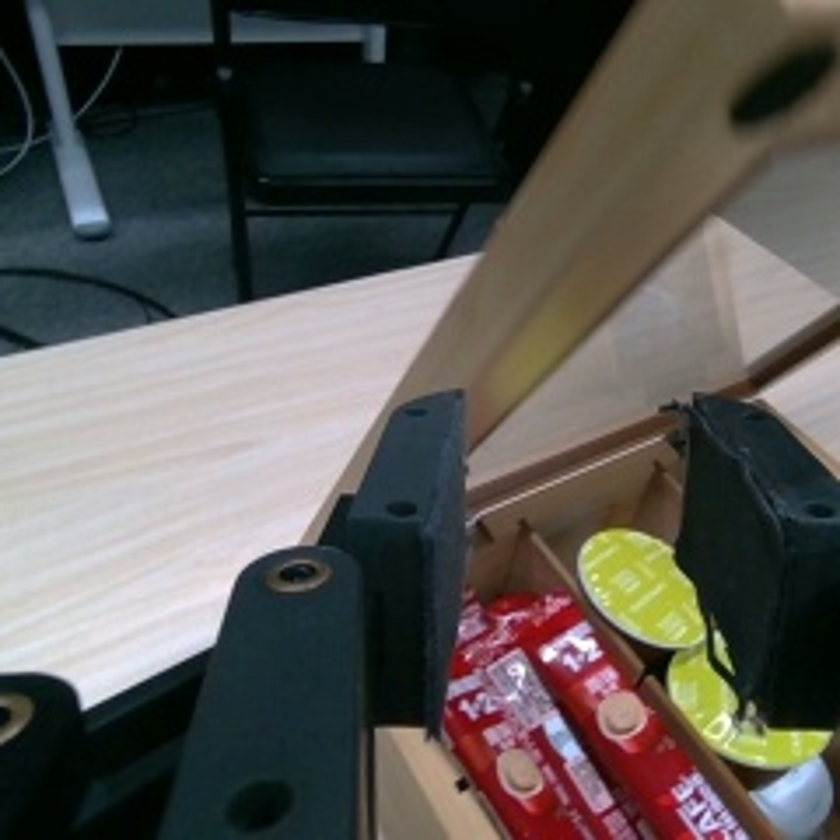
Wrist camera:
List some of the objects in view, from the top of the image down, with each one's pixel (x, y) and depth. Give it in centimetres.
- black chair: [302, 134], 112.1 cm
- red snack packet: [502, 722], 22.4 cm
- red snack packet: [628, 740], 23.1 cm

